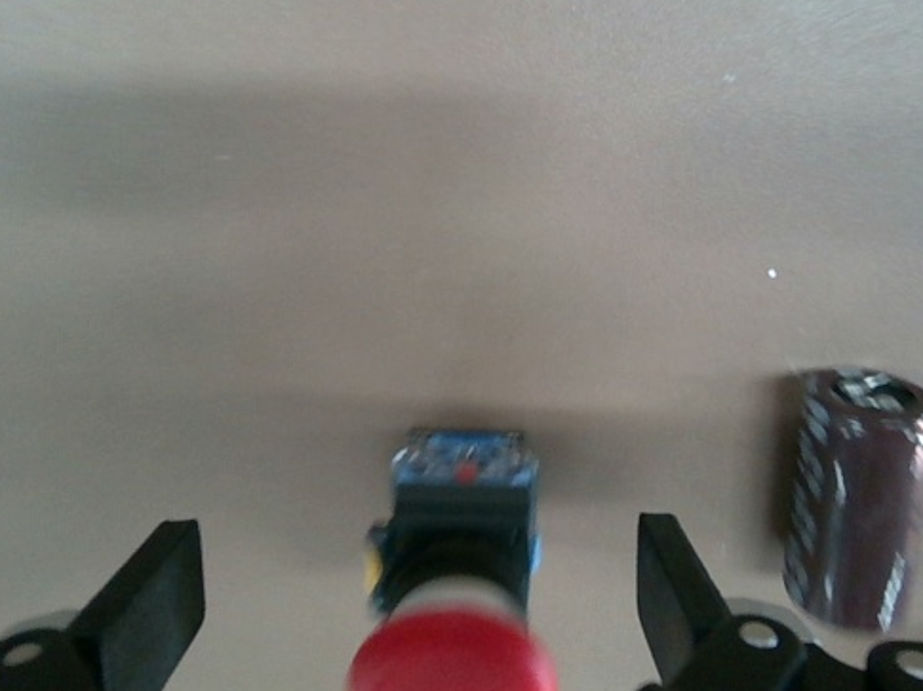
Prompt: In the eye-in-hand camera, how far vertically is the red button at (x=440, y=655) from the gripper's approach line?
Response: down by 0.006 m

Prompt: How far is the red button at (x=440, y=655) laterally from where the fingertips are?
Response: right by 0.005 m

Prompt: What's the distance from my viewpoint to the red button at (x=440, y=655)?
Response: about 0.130 m

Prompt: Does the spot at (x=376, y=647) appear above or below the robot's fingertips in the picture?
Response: below

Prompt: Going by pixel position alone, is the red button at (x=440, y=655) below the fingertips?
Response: yes

